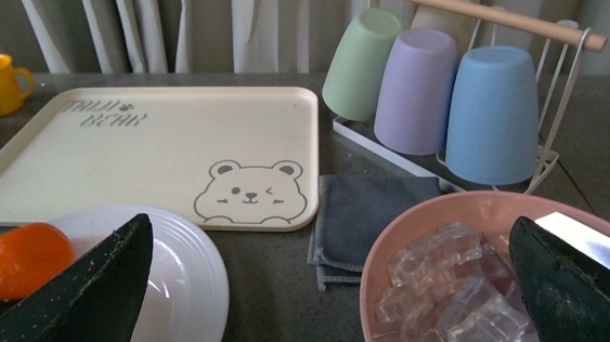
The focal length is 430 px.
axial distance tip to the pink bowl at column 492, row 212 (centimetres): 16.0
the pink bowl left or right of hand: right
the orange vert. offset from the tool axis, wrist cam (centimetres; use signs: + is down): 14.8
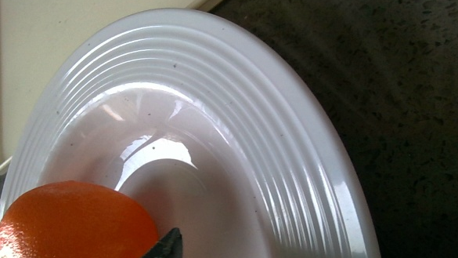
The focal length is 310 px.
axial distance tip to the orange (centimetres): 0.9
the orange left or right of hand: left
